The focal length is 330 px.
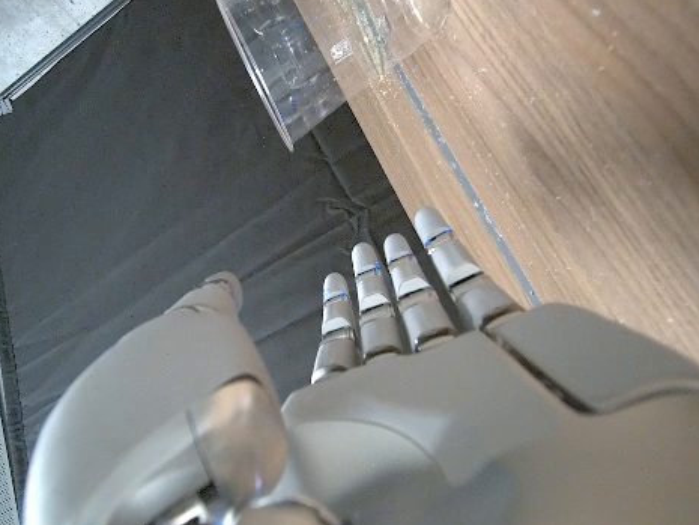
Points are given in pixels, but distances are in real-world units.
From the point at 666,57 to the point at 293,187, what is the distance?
551mm

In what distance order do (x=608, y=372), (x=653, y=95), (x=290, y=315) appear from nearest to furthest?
1. (x=608, y=372)
2. (x=653, y=95)
3. (x=290, y=315)

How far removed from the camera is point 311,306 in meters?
0.572

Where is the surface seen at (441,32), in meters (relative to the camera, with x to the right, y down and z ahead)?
(0.060, -0.142, 0.236)

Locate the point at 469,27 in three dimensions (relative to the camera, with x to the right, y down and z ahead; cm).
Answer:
(6.9, -12.6, 20.6)

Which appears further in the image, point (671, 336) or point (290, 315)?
point (290, 315)

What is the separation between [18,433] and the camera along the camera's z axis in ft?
1.977

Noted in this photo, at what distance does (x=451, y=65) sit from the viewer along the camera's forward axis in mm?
241

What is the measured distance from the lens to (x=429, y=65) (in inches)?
10.69

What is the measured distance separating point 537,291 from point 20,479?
2.999ft

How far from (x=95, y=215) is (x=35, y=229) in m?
0.171

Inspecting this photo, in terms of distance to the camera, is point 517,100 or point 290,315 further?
point 290,315

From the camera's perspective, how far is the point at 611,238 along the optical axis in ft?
0.580

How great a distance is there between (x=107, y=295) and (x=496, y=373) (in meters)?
0.777

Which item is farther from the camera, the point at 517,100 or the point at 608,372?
the point at 517,100

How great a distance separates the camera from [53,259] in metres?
0.681

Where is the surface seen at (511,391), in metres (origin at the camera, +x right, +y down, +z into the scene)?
(0.027, 0.020, 0.058)

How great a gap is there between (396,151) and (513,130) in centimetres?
27.0

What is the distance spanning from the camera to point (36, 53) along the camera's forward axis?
88.1 centimetres

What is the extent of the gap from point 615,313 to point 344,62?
20.3cm

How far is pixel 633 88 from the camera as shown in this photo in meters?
0.134

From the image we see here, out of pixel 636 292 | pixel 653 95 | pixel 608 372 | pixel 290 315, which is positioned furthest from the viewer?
pixel 290 315

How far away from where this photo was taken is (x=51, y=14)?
83.3 centimetres
